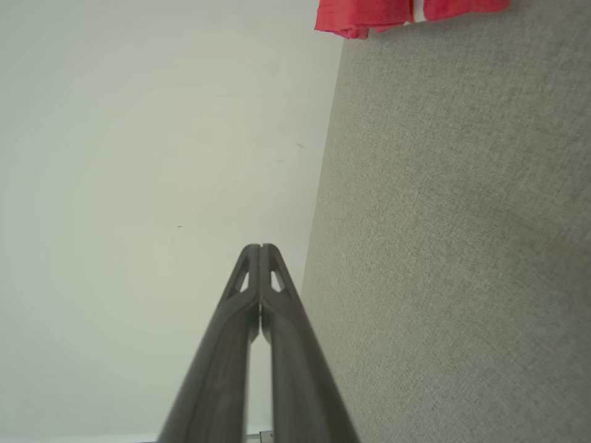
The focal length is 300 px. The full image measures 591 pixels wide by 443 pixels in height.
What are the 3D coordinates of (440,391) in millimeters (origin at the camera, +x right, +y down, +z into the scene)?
(84, 99, 182)

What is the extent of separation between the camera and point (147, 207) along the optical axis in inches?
20.79

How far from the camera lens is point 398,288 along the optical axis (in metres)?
0.22

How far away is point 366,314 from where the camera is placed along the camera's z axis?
27.0 centimetres

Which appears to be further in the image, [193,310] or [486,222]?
[193,310]

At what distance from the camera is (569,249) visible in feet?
0.38

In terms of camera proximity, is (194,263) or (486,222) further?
(194,263)

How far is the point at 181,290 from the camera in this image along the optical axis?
62.0 cm

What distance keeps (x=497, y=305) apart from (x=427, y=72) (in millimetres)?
141

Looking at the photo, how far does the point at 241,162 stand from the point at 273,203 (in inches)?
4.01

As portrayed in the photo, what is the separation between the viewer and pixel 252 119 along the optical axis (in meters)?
0.51

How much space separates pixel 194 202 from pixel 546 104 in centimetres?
51.1

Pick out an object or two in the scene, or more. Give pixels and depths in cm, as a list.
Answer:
- garment [370,15]: 13.6 cm

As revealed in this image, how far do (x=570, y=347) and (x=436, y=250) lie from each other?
7.5 cm

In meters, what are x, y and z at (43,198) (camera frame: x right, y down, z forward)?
(-0.432, -0.040, 0.476)

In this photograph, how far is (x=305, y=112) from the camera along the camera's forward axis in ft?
1.70

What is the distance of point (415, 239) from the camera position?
0.665ft
